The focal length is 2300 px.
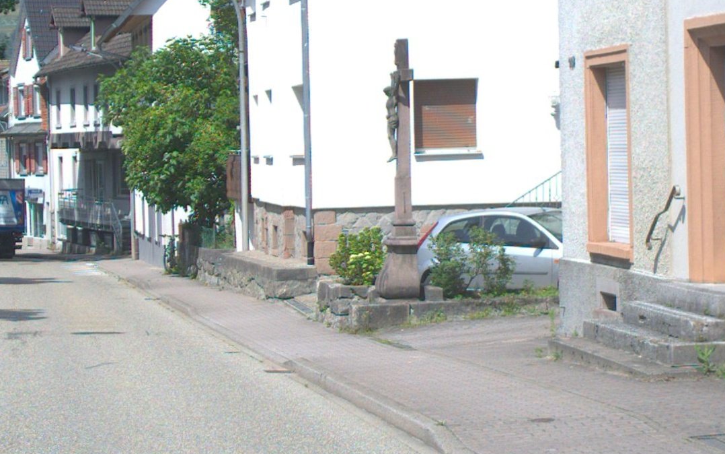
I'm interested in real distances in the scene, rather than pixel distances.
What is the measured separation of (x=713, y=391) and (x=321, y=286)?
22448 millimetres

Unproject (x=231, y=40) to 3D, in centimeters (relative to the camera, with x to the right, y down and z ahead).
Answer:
(-325, -459, 5719)

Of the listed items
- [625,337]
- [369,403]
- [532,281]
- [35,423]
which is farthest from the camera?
[532,281]

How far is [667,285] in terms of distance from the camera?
23.4 meters

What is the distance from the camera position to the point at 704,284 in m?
21.6

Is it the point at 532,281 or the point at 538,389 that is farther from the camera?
the point at 532,281

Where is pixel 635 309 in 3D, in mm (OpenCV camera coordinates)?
(2916, 877, 24790)

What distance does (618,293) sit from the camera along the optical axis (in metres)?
25.4

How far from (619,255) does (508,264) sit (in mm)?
6718

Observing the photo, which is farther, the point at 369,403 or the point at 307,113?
the point at 307,113

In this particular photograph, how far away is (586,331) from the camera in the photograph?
87.5 ft

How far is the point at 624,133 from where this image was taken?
2561 centimetres

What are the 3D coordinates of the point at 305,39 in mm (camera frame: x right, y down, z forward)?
(-1065, -3499, 43396)

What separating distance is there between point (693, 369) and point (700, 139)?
361cm

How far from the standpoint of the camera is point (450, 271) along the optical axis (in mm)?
32052

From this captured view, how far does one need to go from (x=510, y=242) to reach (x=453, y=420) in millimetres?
15175

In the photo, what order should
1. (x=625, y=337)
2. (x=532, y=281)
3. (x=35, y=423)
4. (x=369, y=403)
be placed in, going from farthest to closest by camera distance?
(x=532, y=281), (x=625, y=337), (x=369, y=403), (x=35, y=423)

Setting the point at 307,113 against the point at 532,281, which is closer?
the point at 532,281

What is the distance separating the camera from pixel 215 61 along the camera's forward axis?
5750 centimetres

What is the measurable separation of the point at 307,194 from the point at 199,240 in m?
24.3

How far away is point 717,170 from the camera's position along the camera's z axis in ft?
72.0

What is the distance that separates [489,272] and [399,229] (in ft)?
7.49

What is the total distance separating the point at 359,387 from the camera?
21451 millimetres
